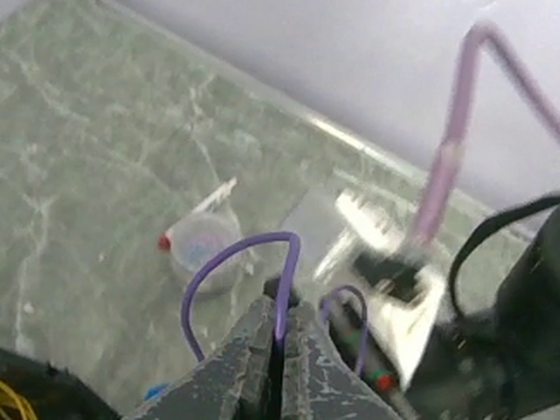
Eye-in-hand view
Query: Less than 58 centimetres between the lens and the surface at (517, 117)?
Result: no
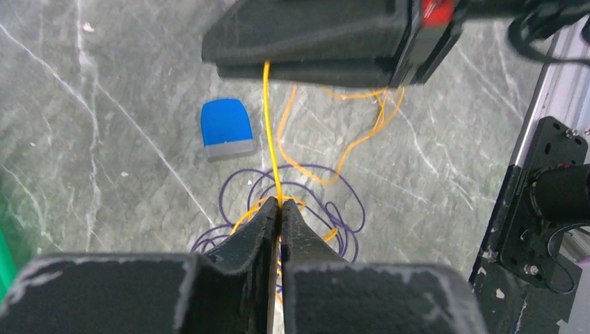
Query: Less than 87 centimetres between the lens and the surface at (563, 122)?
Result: yes
